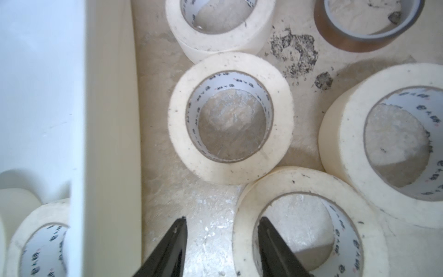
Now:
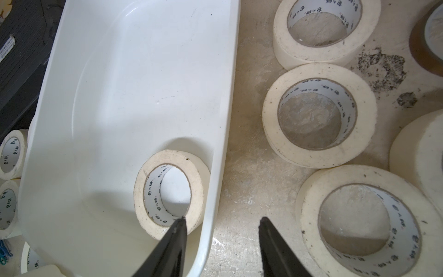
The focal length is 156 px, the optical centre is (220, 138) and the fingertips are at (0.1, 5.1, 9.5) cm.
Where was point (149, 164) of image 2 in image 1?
[22, 232]
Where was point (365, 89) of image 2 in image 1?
[277, 77]
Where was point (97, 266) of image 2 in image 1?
out of view
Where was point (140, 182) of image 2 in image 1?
[12, 261]
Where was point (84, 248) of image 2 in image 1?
out of view
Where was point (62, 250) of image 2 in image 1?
out of view
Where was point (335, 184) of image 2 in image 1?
[264, 200]
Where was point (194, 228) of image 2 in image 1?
out of view
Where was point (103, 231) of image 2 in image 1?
out of view
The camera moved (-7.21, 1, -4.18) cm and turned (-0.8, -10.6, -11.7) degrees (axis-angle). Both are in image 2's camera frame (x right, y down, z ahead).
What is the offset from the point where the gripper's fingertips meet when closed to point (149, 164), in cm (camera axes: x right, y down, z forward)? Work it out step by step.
Match in image 1: (22, 232)
Lens distortion: small
Without the rotation = (22, 232) rotated by (0.8, 10.6, 11.7) degrees = (73, 181)
Shift in x = 73 - 149 = -76 px
Pixels from centre = 73 - 220 = -147 px
Depth = (focal length * move right - pixels from centre * move ahead) / shift = (156 * (-7.21) - (-147) * (-4.18)) / (-76) = (-1124.76 - 614.46) / (-76) = -1739.22 / (-76) = 22.9 cm
Right of the camera = (x - centre x) * depth / focal length = (149 - 220) * 22.9 / 156 = -10.4 cm
Down from the camera = (y - centre y) * depth / focal length = (164 - 138) * 22.9 / 156 = 3.8 cm
Offset = (right, down, depth) - fingertips = (-10.4, 3.8, 22.9) - (0.1, 5.1, 9.5) = (-10.5, -1.3, 13.4) cm
Would closing now pinch that exact spot? no
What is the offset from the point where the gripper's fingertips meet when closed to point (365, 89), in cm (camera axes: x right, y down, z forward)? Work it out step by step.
Match in image 1: (277, 77)
Lens distortion: small
Without the rotation = (277, 77) rotated by (0.8, 10.6, 11.7) degrees = (326, 86)
Shift in x = 326 - 365 = -39 px
Pixels from centre = 326 - 220 = 106 px
Depth = (focal length * move right - pixels from centre * move ahead) / shift = (156 * (-7.21) - 106 * (-4.18)) / (-39) = (-1124.76 - (-443.08)) / (-39) = -681.68 / (-39) = 17.5 cm
Right of the camera ~ 16.4 cm
Down from the camera ~ -5.0 cm
Offset = (right, down, depth) - fingertips = (16.4, -5.0, 17.5) - (0.1, 5.1, 9.5) = (16.3, -10.1, 8.0) cm
Would closing now pinch that exact spot? no
